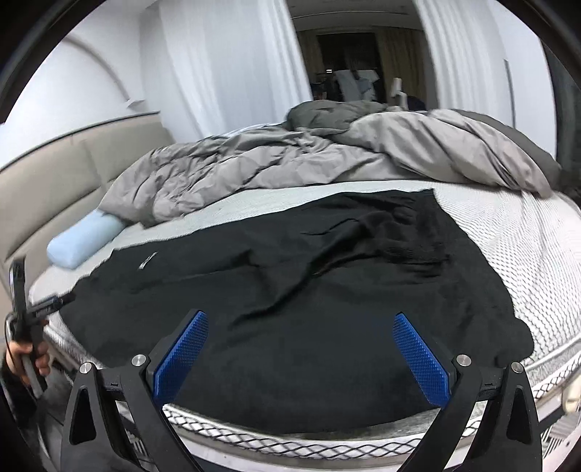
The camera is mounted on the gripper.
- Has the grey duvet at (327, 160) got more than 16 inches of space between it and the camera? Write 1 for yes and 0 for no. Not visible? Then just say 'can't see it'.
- 1
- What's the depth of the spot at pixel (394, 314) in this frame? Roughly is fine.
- 8 inches
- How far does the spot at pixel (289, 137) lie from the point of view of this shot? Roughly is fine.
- 31 inches
